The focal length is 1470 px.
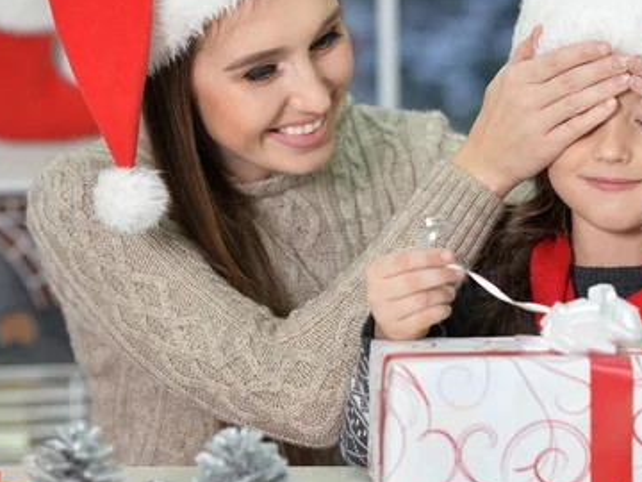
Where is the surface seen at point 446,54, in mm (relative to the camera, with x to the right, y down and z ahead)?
(323, -479, 3766)

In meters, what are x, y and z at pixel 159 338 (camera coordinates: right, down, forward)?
(-0.18, 0.11, 1.69)

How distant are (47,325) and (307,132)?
2.04m

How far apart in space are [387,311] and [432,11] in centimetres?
250

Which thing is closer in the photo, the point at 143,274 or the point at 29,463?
the point at 29,463

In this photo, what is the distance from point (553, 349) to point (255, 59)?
663mm

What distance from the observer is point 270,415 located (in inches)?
63.2

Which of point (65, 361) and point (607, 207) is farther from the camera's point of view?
point (65, 361)

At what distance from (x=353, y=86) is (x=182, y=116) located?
1.93 m

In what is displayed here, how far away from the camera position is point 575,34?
1.47 m

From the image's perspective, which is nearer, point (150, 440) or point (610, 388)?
point (610, 388)

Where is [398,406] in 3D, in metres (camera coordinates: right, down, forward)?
(0.06, 0.13, 1.18)

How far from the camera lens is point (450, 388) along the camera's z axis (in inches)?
46.2

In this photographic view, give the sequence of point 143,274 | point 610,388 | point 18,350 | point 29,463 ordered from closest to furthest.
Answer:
point 610,388 < point 29,463 < point 143,274 < point 18,350

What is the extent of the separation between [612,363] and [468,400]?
0.12 metres

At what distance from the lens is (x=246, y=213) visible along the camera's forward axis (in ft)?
6.18

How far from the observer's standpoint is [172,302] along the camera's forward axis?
1.69 metres

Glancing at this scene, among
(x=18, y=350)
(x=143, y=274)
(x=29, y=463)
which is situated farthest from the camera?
(x=18, y=350)

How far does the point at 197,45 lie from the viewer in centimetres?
177

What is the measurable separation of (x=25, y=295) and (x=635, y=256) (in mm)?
2352

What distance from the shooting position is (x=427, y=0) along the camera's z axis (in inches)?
147

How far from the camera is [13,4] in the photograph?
341 cm

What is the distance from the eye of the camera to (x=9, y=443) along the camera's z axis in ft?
11.9
